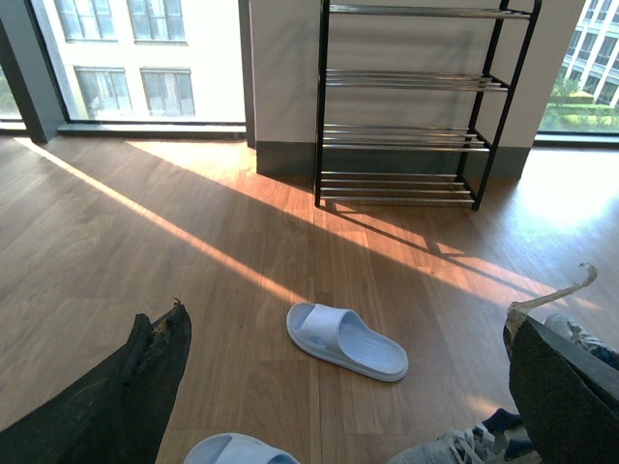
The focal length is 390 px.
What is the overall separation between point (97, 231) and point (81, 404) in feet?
3.577

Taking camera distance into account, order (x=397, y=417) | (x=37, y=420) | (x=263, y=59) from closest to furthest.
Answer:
(x=37, y=420) → (x=397, y=417) → (x=263, y=59)

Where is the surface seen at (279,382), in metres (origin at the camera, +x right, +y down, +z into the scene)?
(-0.051, 0.245, 0.647)

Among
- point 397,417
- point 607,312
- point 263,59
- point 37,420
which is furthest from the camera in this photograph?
point 263,59

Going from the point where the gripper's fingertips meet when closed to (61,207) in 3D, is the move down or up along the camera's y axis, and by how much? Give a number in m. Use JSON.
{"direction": "up", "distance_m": 0.108}

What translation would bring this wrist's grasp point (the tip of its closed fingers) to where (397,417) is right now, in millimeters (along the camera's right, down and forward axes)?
(128, 261, 497)

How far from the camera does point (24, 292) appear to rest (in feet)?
2.678

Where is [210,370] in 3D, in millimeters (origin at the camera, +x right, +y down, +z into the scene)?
(-171, 232, 664)

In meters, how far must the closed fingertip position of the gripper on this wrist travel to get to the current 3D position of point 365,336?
0.623

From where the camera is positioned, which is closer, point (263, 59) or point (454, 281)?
point (454, 281)

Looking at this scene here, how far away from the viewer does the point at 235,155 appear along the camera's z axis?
4.921ft

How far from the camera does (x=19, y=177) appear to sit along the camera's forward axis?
1.310 meters

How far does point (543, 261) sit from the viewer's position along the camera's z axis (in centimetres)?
92.6

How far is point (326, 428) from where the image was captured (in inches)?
22.84

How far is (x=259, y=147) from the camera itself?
1.301 m

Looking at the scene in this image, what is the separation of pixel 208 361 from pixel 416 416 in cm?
36.0

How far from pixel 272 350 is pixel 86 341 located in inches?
13.32

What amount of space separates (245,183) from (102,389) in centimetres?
123.9

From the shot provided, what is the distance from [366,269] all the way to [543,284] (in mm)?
393

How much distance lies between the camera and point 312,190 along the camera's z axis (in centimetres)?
122.9

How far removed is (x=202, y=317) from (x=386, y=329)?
1.177 feet

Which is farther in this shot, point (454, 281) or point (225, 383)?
point (454, 281)

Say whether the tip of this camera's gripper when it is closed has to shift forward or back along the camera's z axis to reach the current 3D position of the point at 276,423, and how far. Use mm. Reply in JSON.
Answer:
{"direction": "forward", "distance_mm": 485}

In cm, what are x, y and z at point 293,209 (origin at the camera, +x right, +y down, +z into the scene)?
(-4.6, -7.9, 112.6)

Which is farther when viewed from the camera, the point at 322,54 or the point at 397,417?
the point at 322,54

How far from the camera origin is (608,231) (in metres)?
1.040

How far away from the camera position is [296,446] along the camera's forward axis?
55.4 centimetres
